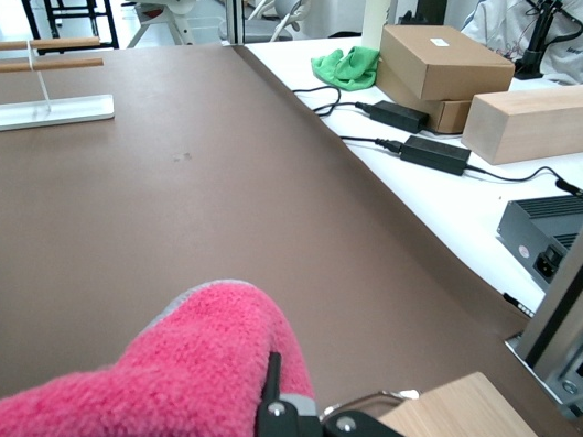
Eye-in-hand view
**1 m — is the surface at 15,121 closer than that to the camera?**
yes

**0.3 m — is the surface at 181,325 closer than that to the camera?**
yes

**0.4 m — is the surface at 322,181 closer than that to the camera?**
no

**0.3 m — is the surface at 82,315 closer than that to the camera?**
no

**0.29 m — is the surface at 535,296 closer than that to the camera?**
no

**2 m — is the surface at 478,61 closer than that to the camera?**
yes

